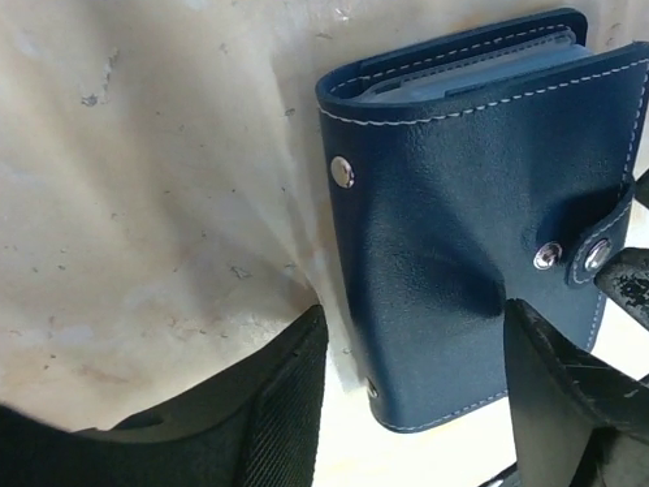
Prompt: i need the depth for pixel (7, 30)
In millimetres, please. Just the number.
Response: 95

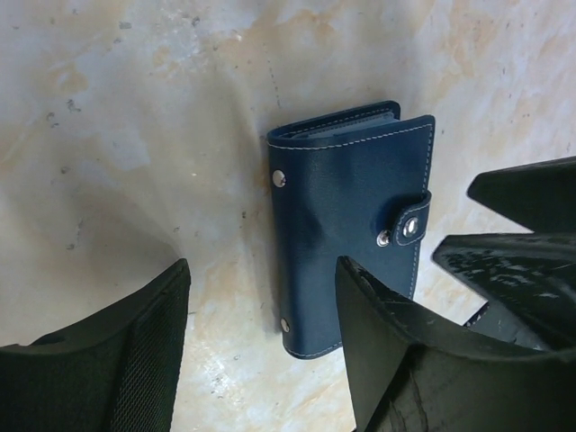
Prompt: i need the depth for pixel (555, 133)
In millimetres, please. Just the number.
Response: 283

